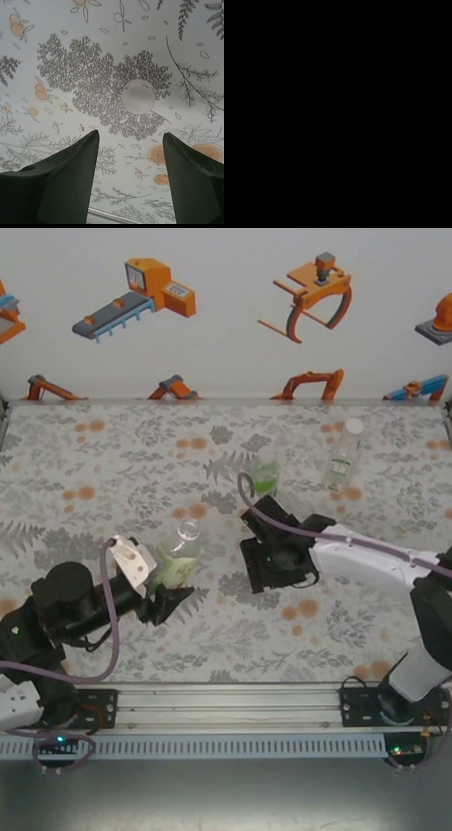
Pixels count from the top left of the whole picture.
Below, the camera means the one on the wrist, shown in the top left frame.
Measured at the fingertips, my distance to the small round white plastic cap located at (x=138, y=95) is 3.9 centimetres.
